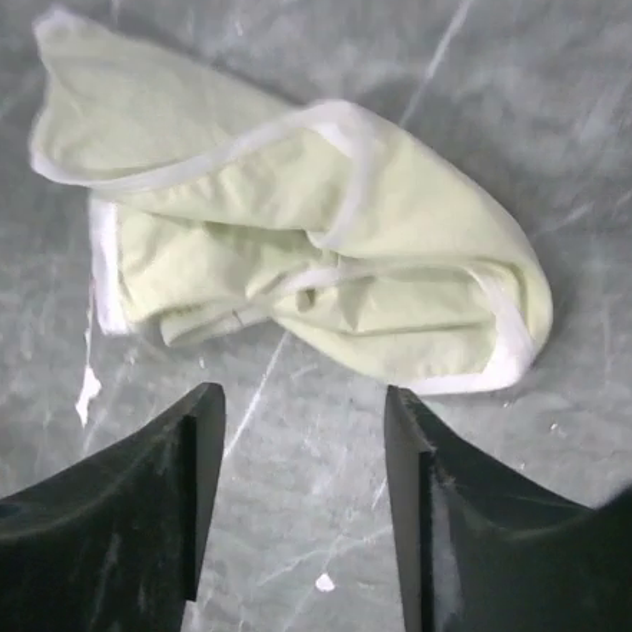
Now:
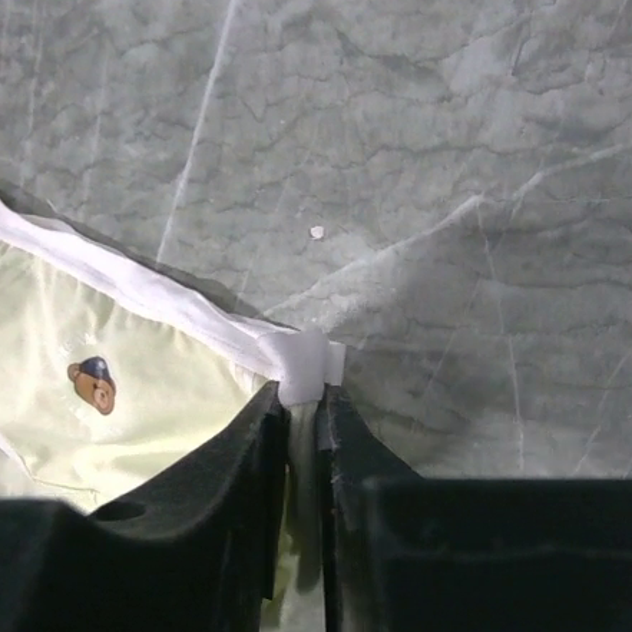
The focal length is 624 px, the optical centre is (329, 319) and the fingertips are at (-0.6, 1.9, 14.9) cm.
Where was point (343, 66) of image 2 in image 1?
[502, 126]
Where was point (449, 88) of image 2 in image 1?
[575, 141]
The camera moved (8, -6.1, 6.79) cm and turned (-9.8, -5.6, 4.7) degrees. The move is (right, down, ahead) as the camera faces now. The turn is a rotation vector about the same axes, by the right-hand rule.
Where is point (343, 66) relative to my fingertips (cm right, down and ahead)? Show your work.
In image 1: (502, 126)
Lens distortion: small
Corrected for the turn = (502, 126) rotated by (9.8, 5.6, -4.7) degrees = (563, -26)
Parallax in x = 563 − 343 = 220 px
Pixels from centre = 563 − 329 = 234 px
Depth = (focal length × move right − pixels from centre × move ahead) / parallax = (624 × 8 − 234 × 6.79) / 220 = (4992 − 1588.86) / 220 = 3403.14 / 220 = 15.5 cm
Right of the camera = (x − centre x) × depth / focal length = (343 − 329) × 15.5 / 624 = 0.3 cm
Down from the camera = (y − centre y) × depth / focal length = (66 − 319) × 15.5 / 624 = -6.3 cm
Offset = (right, down, depth) − fingertips = (0.3, -6.3, 15.5) − (-0.6, 1.9, 14.9) = (0.9, -8.2, 0.6) cm
Between the fingers? no
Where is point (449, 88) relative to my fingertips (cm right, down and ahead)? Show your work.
In image 1: (575, 141)
Lens distortion: small
Corrected for the turn = (575, 141) rotated by (9.8, 5.6, -4.7) degrees = (647, -19)
Parallax in x = 647 − 449 = 198 px
Pixels from centre = 647 − 329 = 318 px
Depth = (focal length × move right − pixels from centre × move ahead) / parallax = (624 × 8 − 318 × 6.79) / 198 = (4992 − 2159.22) / 198 = 2832.78 / 198 = 14.3 cm
Right of the camera = (x − centre x) × depth / focal length = (449 − 329) × 14.3 / 624 = 2.8 cm
Down from the camera = (y − centre y) × depth / focal length = (88 − 319) × 14.3 / 624 = -5.3 cm
Offset = (right, down, depth) − fingertips = (2.8, -5.3, 14.3) − (-0.6, 1.9, 14.9) = (3.4, -7.2, -0.6) cm
Between the fingers? no
